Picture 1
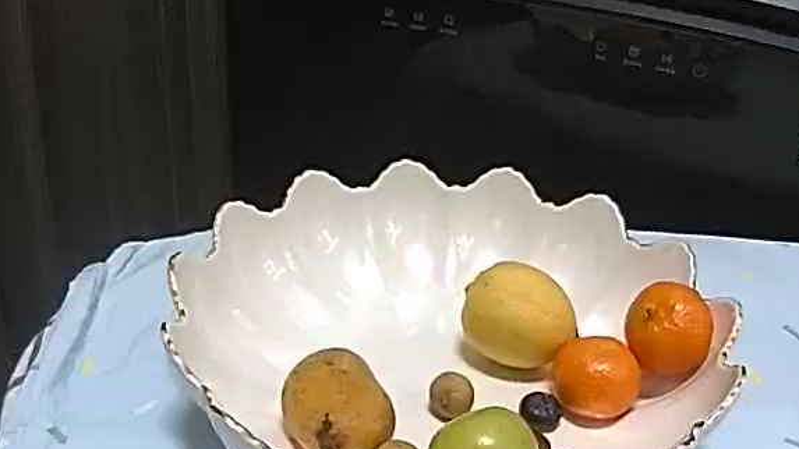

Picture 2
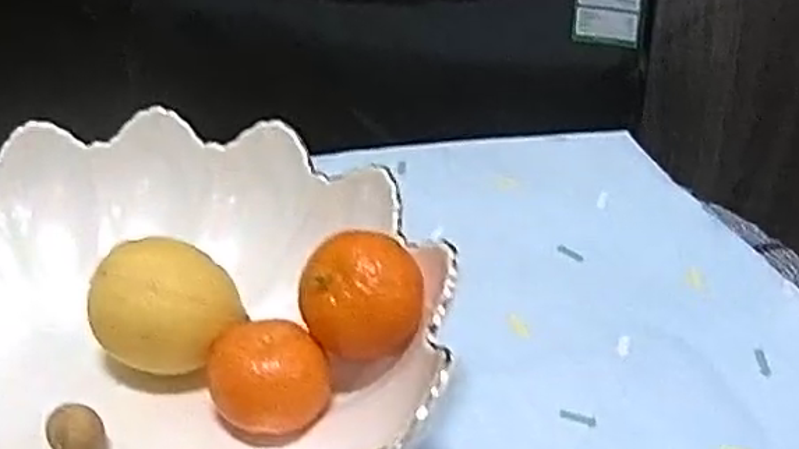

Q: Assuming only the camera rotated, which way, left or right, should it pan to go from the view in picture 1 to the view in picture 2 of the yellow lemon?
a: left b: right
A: b: right
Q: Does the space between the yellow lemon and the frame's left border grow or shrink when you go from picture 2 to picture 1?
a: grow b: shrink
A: a: grow
